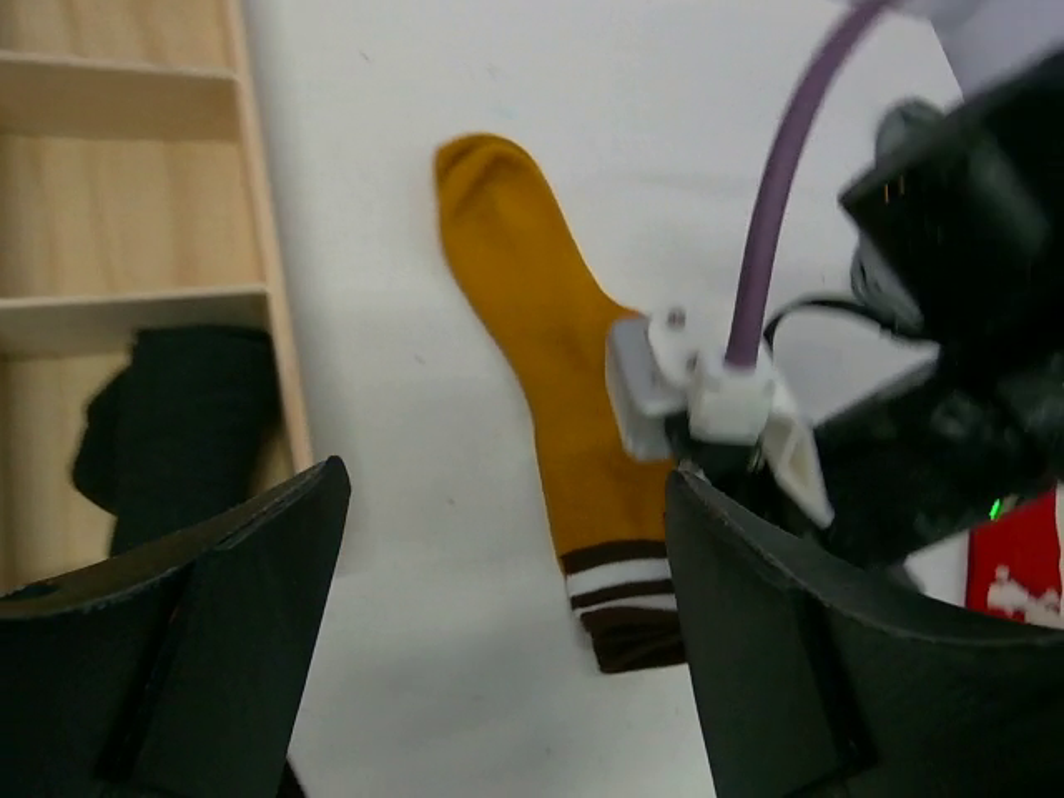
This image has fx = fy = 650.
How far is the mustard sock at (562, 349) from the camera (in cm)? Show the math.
True size ≈ 31.1 cm
Edges: (486, 134), (674, 662)
Size in pixels = sqrt((674 - 486)^2 + (662 - 134)^2) = 560 px
Depth = focal length * true size / size in pixels = 650 * 31.1 / 560 = 36.1 cm
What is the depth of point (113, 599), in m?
0.071
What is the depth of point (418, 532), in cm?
31.2
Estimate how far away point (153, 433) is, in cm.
23.9
